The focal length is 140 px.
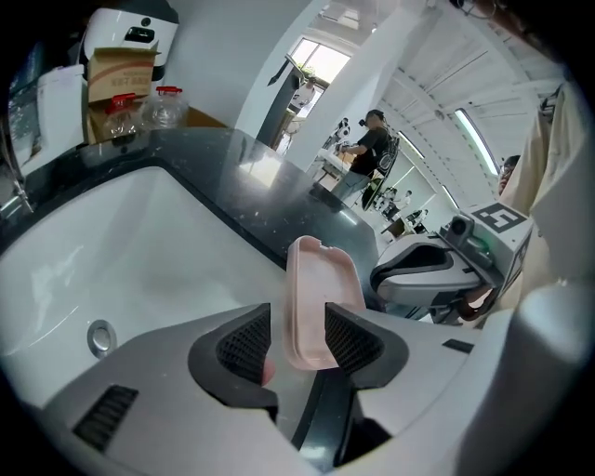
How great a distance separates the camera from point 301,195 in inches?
10.40

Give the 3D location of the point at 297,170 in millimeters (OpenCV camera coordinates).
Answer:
(3, -175, 350)

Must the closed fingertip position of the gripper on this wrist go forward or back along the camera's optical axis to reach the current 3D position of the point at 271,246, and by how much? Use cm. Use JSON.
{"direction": "forward", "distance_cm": 3.9}

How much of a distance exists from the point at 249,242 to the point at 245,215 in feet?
0.113

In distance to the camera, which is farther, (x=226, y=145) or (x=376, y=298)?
(x=226, y=145)

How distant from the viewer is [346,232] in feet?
0.885

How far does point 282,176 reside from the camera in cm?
27.6

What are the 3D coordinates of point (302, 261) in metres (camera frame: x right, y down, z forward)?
(0.006, 0.028, 0.155)

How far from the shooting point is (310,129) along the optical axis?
45.78 inches

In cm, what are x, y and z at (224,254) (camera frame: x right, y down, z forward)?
(-7.0, 1.7, 12.7)

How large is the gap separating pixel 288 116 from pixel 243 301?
5.680ft

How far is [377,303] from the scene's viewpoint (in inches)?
7.30

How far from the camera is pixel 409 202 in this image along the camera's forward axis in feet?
14.816

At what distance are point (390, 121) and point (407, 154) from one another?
1308 millimetres

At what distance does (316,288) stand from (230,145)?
31.6 centimetres

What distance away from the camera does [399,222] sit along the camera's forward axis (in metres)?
3.135

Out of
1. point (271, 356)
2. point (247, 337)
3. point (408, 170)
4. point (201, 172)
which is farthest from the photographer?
point (408, 170)

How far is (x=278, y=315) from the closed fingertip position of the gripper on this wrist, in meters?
0.032

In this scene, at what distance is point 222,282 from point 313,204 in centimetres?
20.9

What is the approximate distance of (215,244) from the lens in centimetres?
12.7

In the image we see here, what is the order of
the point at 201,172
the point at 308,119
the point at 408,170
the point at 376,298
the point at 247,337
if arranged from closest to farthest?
1. the point at 247,337
2. the point at 201,172
3. the point at 376,298
4. the point at 308,119
5. the point at 408,170

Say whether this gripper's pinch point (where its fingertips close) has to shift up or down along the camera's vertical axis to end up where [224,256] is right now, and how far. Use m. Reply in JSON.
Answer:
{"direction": "up", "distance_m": 0.035}

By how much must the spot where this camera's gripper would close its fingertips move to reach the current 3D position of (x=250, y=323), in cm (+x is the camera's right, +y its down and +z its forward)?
(-3.3, -0.6, -4.2)

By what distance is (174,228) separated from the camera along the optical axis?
0.369ft

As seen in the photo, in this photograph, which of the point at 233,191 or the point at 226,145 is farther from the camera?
the point at 226,145

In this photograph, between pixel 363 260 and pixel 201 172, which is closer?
pixel 201 172

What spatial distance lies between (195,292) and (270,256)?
0.259ft
